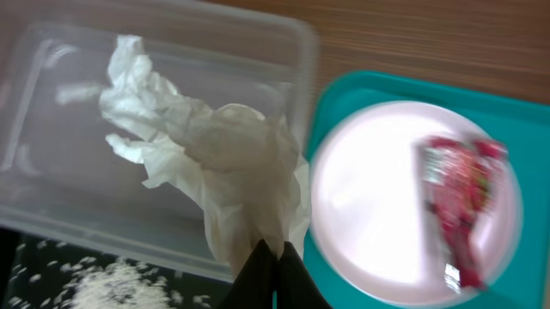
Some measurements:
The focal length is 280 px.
How far into the scene is the spot at pixel (x=328, y=77), counting from the camera? Round it. Reply in plain English. Answer: In camera coordinates, the spot at pixel (x=328, y=77) has a depth of 30 cm.
How far into the scene is the spot at pixel (x=57, y=121), counting from the camera? Round it. Reply in plain English. Answer: In camera coordinates, the spot at pixel (x=57, y=121) has a depth of 31 cm.
How far into the scene is the spot at pixel (x=424, y=264), counting from the camera? Round it. Reply in plain English. Answer: In camera coordinates, the spot at pixel (x=424, y=264) has a depth of 26 cm.
How far into the scene is the spot at pixel (x=443, y=21), counting from the camera? Round it. Reply in plain English. Answer: In camera coordinates, the spot at pixel (x=443, y=21) has a depth of 30 cm.
How far into the scene is the spot at pixel (x=364, y=95), counting from the camera? Round it. Reply in plain English. Answer: In camera coordinates, the spot at pixel (x=364, y=95) has a depth of 29 cm.
How far into the scene is the spot at pixel (x=519, y=52), counting from the camera? Round it. Reply in plain English. Answer: In camera coordinates, the spot at pixel (x=519, y=52) has a depth of 29 cm.
